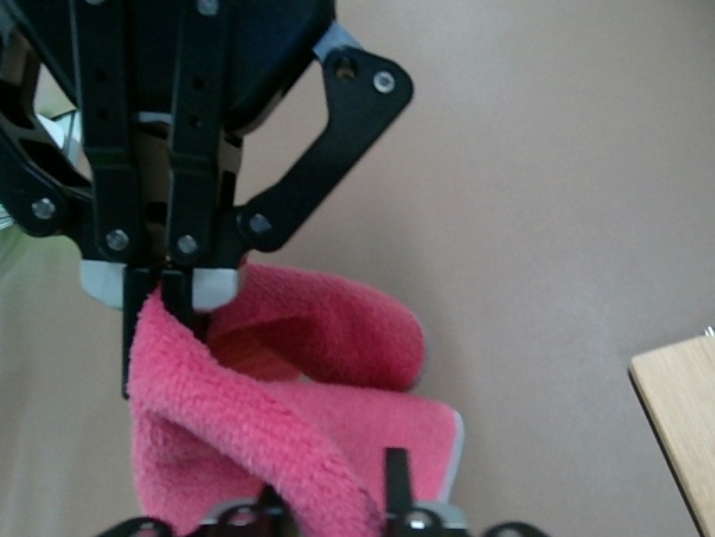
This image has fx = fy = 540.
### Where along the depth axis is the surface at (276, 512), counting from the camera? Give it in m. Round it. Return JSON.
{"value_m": 0.13}

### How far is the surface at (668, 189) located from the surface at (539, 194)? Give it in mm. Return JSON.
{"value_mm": 114}

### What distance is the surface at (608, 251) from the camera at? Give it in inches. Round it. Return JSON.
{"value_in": 19}

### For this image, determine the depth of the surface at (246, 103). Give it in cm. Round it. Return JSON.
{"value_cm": 13}

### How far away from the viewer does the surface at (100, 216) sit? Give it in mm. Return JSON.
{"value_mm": 128}

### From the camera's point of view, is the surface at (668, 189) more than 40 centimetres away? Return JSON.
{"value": true}

